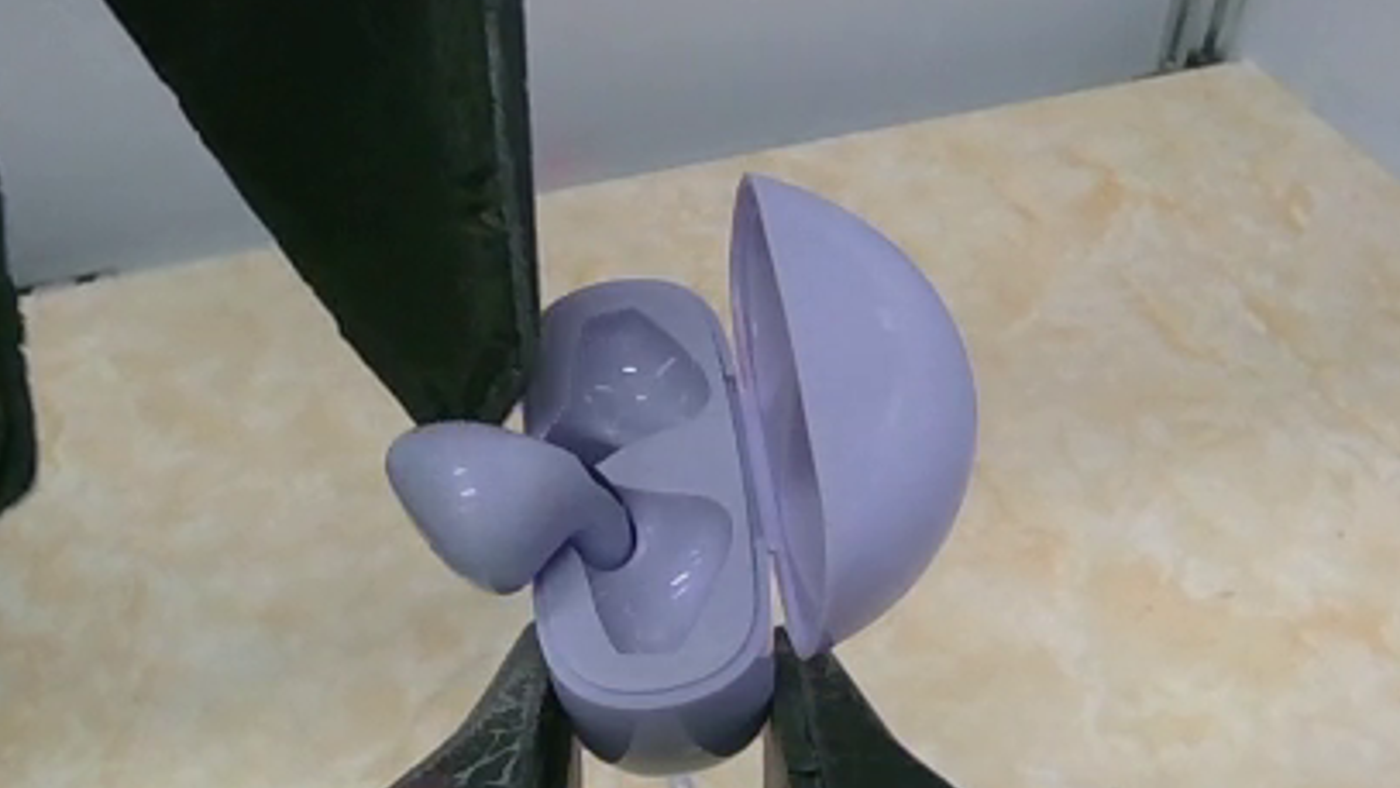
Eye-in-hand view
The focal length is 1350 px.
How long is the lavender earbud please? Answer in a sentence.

Physically, the lavender earbud is about 1.9 cm in length.

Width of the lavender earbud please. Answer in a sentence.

The lavender earbud measures 1.3 cm across.

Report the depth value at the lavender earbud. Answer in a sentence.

Seen from the camera, the lavender earbud lies at a depth of 10.9 cm.

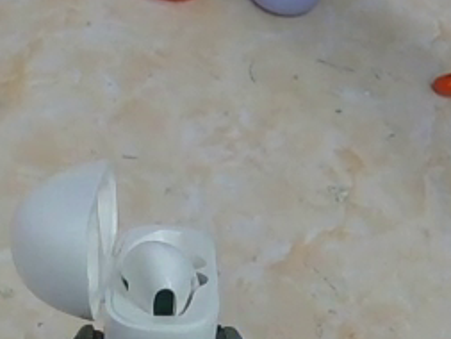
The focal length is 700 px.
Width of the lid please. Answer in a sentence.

The lid measures 1.9 cm across.

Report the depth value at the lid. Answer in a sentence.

Seen from the camera, the lid lies at a depth of 11.9 cm.

